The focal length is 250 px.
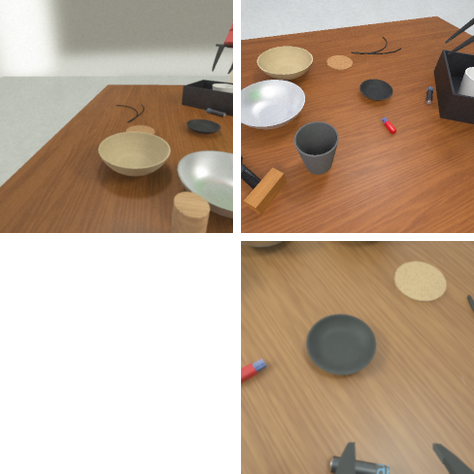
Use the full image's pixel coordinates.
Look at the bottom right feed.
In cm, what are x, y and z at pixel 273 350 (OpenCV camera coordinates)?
(-12.1, -1.0, 34.7)

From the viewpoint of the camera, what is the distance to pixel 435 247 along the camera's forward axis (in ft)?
1.582

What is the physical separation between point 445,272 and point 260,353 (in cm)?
34.9

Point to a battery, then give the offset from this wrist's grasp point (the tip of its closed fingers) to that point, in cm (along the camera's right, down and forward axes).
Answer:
[362, 467], offset (-1.7, 6.8, 12.0)

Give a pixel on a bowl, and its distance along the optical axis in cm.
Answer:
(340, 344), 36.0 cm

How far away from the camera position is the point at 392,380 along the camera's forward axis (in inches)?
13.70

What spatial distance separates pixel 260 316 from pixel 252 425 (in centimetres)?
16.5

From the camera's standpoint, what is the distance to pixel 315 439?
0.987ft

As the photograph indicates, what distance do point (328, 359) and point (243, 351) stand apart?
121 mm

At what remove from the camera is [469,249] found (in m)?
0.489

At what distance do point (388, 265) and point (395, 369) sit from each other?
0.673 ft

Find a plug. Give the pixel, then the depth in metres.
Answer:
(247, 372), 0.313 metres

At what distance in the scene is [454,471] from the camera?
12.7cm

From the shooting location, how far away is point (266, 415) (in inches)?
12.06

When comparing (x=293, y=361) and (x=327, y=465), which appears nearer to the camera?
(x=327, y=465)

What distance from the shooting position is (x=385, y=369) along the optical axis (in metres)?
0.354

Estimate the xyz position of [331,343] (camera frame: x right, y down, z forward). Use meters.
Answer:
(-0.038, -0.020, 0.359)

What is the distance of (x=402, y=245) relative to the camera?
18.69 inches

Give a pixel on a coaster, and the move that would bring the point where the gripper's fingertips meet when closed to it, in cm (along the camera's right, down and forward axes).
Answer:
(419,282), offset (8.4, -18.4, 27.5)
